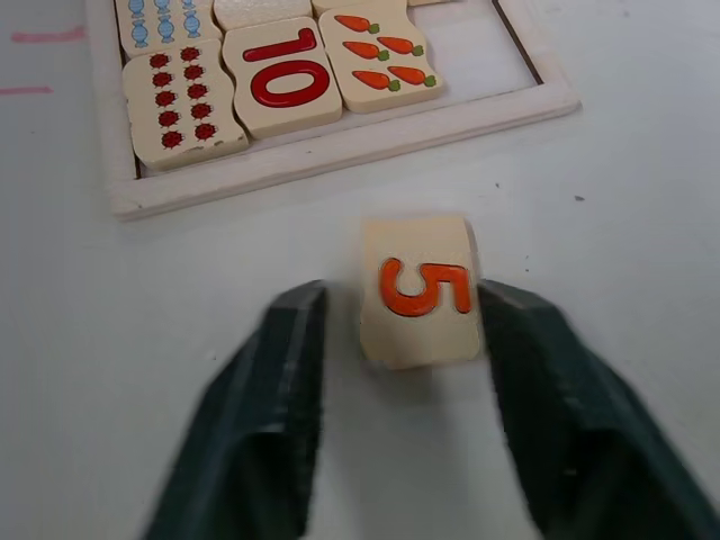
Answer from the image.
[request] What is the distance between the spot at 230,114 and the spot at 135,448, measured point to point in m?
[reply] 0.084 m
[request] Could you check if the spot at 104,98 is closer to the camera than 0.3 m?
[reply] yes
[request] Please estimate how far the spot at 717,271 lies from the spot at 104,98. (in m)
[reply] 0.168 m
[request] depth from camera for the spot at 230,114
(in m)
[reply] 0.117 m
[request] Report the depth value at the spot at 649,60. (in m)
[reply] 0.132 m
[request] What's the camera's distance to the spot at 111,466 in m?
[reply] 0.092 m
[request] Tell me which of the spot at 135,448 and the spot at 108,80 sits nearer to the lens.
[reply] the spot at 135,448
[request] Tell me how far into the scene the spot at 717,271 sits, measured from the camera. (in m)
[reply] 0.108 m
